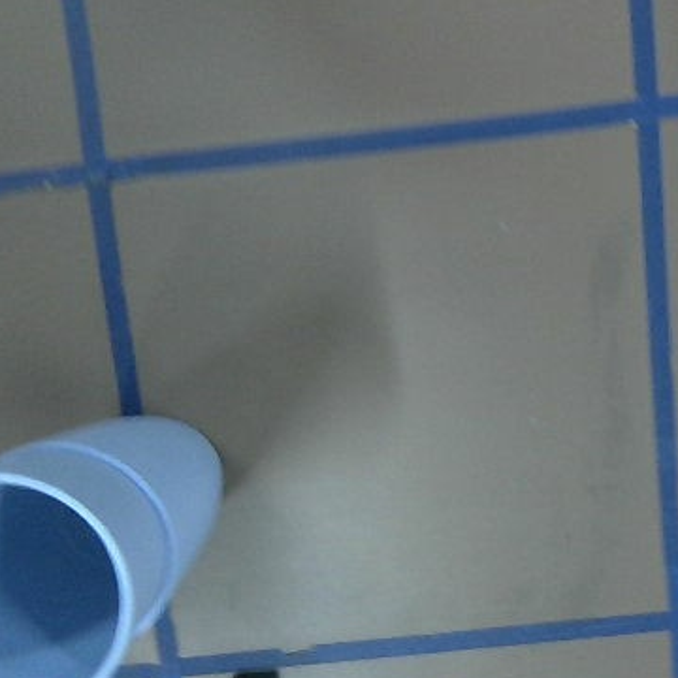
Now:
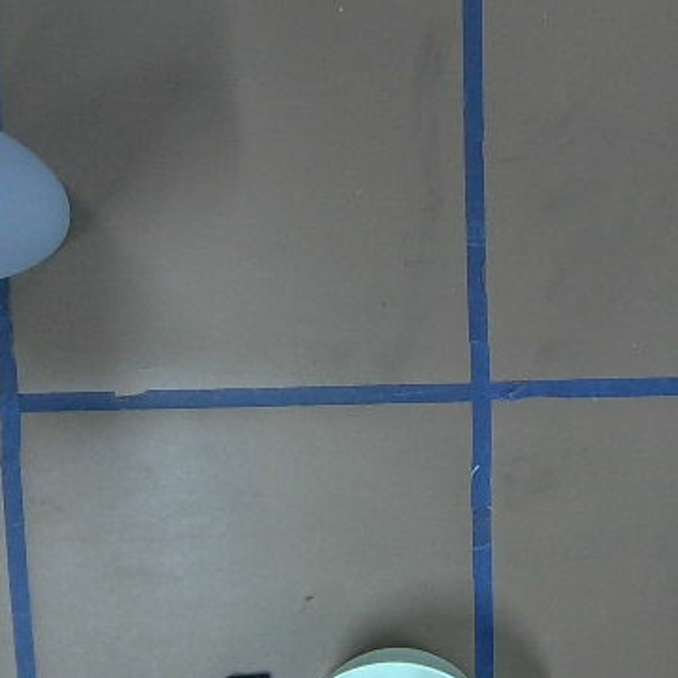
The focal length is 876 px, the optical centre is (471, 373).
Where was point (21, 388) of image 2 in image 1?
[182, 652]
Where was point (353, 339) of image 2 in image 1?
[536, 576]
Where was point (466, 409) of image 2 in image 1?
[664, 638]
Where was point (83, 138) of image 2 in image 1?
[227, 387]
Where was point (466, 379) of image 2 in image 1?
[663, 607]
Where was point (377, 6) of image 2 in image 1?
[542, 215]
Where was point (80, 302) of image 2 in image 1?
[237, 559]
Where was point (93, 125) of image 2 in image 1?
[236, 372]
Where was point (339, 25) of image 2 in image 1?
[501, 239]
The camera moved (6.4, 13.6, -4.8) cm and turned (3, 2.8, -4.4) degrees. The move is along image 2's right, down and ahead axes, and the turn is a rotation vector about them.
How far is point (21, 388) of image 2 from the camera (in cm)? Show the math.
Same point in image 1: (182, 652)
Lens distortion: small
Corrected for the turn = (182, 652) rotated by (-3, -2.8, 4.4) degrees = (105, 683)
Shift in y = 683 - 388 = 295 px
Pixels from centre = 683 - 373 = 310 px
Depth = (focal length · move down - pixels from centre · move ahead) / shift = (876 · 13.6 - 310 · (-4.8)) / 295 = (11913.6 - (-1488)) / 295 = 13401.6 / 295 = 45.4 cm
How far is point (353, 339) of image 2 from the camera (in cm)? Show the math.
Same point in image 1: (536, 576)
Lens distortion: small
Corrected for the turn = (536, 576) rotated by (-3, -2.8, 4.4) degrees = (476, 627)
Shift in y = 627 - 339 = 288 px
Pixels from centre = 627 - 373 = 254 px
Depth = (focal length · move down - pixels from centre · move ahead) / shift = (876 · 13.6 - 254 · (-4.8)) / 288 = (11913.6 - (-1219.2)) / 288 = 13132.8 / 288 = 45.6 cm
